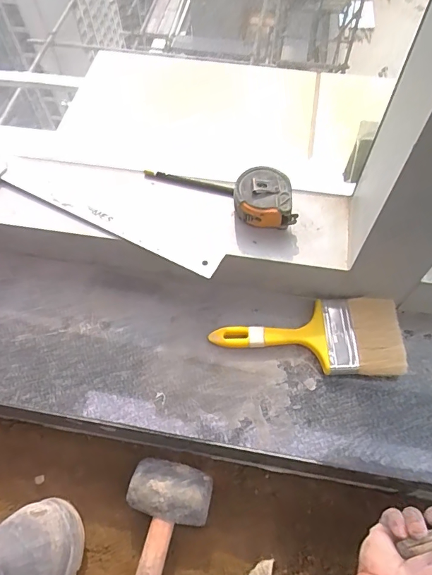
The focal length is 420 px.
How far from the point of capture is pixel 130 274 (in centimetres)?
57.4

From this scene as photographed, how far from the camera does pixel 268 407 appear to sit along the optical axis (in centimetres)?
49.5

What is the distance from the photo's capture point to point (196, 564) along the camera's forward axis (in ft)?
1.638

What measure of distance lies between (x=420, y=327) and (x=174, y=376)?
0.322m

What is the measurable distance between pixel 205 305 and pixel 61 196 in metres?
0.236

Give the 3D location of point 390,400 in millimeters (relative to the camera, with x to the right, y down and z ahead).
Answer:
(206, 134, 497)

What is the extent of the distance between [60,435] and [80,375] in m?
0.119

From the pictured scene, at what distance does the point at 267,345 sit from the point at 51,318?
28.4cm

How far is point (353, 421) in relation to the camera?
1.590 ft

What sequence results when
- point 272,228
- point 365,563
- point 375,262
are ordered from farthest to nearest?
point 272,228 → point 375,262 → point 365,563

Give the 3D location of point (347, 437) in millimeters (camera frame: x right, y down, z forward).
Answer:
(150, 170, 476)

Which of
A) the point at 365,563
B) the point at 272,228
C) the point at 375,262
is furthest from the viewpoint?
the point at 272,228

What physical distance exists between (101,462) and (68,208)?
13.33 inches

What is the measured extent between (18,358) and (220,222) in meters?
0.307

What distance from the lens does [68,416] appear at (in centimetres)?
49.5

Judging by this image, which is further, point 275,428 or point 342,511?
point 342,511

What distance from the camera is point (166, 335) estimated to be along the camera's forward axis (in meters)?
0.537

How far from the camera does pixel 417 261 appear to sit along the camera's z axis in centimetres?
45.3

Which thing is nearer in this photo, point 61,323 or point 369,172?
point 369,172

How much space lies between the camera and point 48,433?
57.4 centimetres

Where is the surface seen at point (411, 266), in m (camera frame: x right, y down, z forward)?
(0.216, -0.023, 0.463)

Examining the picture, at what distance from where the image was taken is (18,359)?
0.528 m

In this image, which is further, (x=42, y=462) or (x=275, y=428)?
(x=42, y=462)
